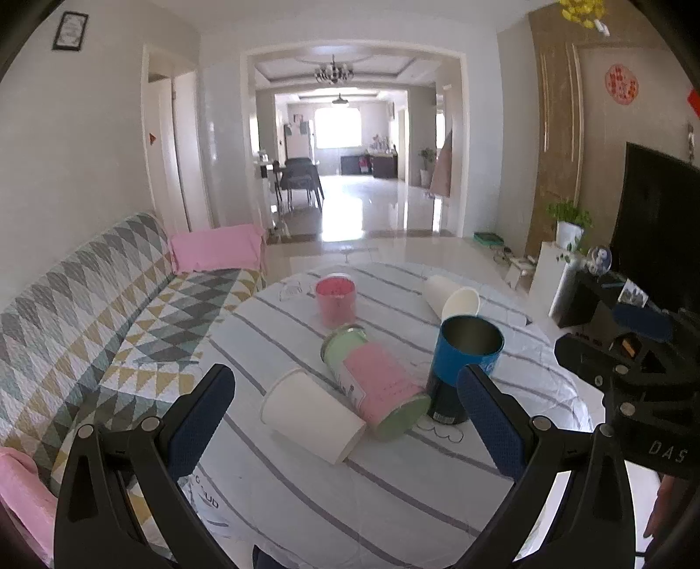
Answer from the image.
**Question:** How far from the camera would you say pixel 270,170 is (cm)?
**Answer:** 275.0 cm

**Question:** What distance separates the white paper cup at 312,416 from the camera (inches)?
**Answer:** 8.6 in

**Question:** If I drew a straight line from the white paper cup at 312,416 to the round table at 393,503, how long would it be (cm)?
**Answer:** 11.3 cm

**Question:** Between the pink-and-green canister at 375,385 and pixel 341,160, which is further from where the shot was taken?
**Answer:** Pixel 341,160

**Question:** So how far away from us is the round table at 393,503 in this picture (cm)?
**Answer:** 18.1 cm

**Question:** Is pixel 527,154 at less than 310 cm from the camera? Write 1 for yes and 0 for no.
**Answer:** 1

